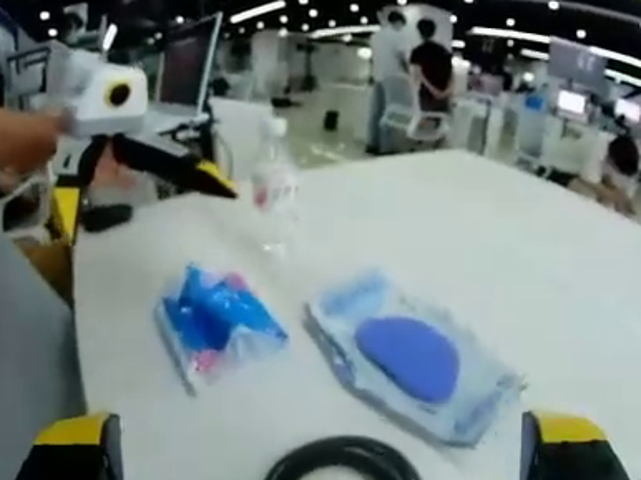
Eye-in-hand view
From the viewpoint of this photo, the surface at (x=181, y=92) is 2.6 feet away.
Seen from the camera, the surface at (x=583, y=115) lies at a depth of 7.9 feet.
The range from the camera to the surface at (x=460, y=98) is 11.2 feet.
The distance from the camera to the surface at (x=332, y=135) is 16.5 feet.
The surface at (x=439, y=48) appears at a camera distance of 9.6 feet.
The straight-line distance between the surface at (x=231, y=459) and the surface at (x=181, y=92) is 2.7 feet.
